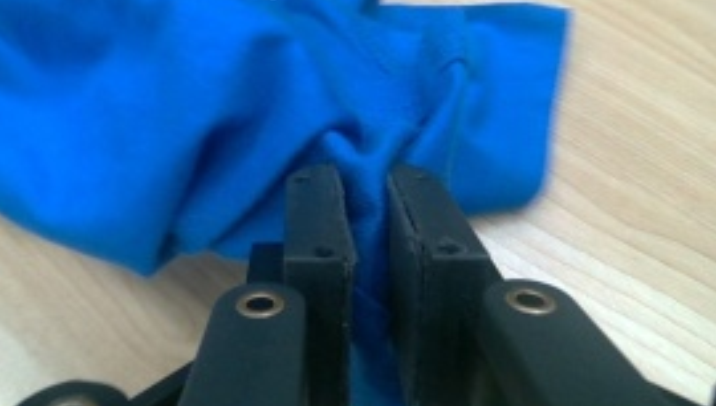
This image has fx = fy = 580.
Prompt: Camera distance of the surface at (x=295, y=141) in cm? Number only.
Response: 11.4

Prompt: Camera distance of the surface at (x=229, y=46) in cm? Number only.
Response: 10.9

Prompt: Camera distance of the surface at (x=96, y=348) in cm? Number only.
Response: 16.7

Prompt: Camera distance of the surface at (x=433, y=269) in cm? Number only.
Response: 7.8

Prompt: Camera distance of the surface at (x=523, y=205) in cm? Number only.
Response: 21.2

